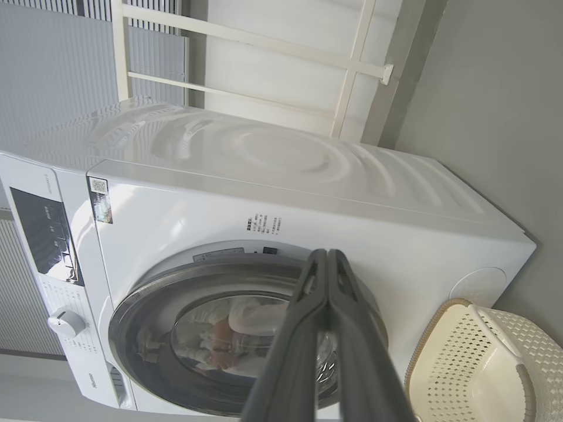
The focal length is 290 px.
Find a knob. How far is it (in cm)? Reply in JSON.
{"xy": [65, 322], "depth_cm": 42.4}
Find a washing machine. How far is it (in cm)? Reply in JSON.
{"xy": [307, 194], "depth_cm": 41.4}
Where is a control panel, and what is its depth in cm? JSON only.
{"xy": [43, 234], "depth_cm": 37.0}
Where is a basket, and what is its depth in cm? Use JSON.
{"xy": [494, 363], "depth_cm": 51.4}
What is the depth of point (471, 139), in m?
0.674
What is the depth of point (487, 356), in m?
0.515
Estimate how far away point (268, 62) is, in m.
1.015
